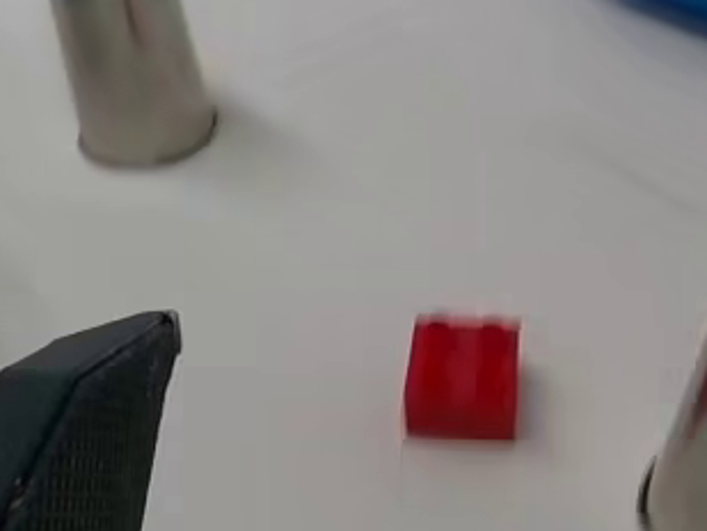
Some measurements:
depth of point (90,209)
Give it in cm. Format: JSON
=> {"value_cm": 36.2}
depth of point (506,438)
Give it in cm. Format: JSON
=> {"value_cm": 26.2}
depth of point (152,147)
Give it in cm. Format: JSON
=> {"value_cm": 37.3}
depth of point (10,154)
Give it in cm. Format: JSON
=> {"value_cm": 39.5}
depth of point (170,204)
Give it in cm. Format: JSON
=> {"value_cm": 36.2}
